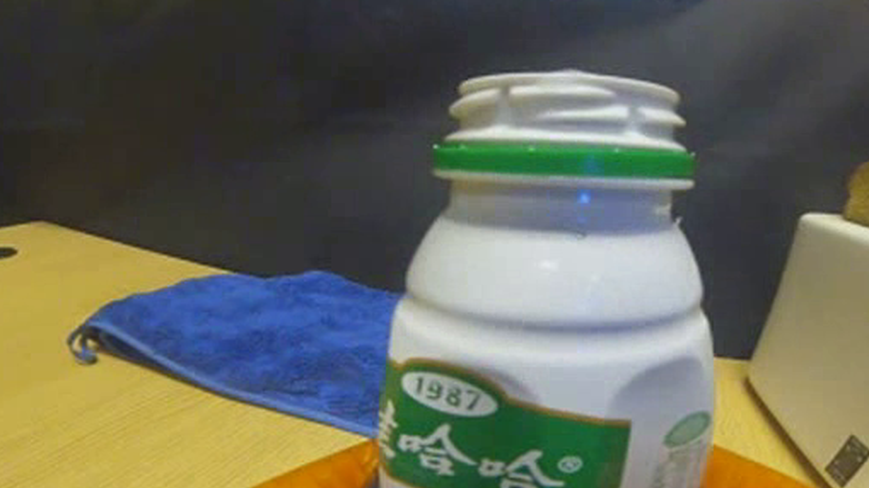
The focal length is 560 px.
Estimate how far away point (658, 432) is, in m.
0.085
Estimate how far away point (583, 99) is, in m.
0.083
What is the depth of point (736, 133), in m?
0.431
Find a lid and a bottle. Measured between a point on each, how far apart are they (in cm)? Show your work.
Lid: pixel (552, 125), depth ≈ 8.5 cm
Bottle: pixel (543, 424), depth ≈ 8.1 cm
Offset across the image ≈ 5.2 cm
Depth offset = 8.5 − 8.1 = 0.4 cm
Straight-line distance = √(offset across the image² + depth offset²) = √(5.2² + 0.4²) = 5.2 cm
